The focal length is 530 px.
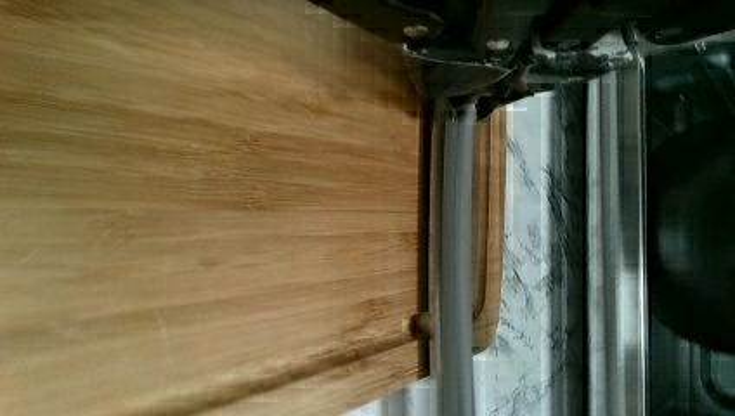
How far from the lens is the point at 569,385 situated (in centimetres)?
36.4

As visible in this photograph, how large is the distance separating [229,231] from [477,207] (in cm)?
13.1

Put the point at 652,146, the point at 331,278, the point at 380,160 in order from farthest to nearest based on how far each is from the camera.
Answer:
the point at 652,146 > the point at 380,160 > the point at 331,278

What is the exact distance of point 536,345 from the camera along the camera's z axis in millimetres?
326

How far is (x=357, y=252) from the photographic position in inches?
6.86

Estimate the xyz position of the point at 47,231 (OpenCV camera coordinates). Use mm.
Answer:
(-64, 6, 104)

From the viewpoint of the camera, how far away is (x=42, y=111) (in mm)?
104

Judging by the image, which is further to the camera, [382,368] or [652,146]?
[652,146]

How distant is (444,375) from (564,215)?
218mm

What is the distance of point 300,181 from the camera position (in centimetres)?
15.6

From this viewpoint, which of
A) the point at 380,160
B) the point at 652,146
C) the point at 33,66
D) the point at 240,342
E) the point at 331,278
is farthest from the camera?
the point at 652,146

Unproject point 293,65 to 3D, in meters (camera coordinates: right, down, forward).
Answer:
(-0.024, -0.040, 0.155)

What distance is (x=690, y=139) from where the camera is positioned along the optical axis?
1.134 feet

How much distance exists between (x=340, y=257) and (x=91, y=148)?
0.08 meters

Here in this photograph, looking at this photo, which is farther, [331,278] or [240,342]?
[331,278]

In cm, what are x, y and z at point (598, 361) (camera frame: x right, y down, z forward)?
(13.8, 9.8, 33.2)

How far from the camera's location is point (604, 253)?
338mm

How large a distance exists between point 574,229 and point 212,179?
312 millimetres

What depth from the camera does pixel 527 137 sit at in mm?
331

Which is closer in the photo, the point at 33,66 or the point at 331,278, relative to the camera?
the point at 33,66

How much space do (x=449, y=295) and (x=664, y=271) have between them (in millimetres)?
209

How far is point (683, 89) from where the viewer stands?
0.36 m

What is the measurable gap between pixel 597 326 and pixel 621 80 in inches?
6.28
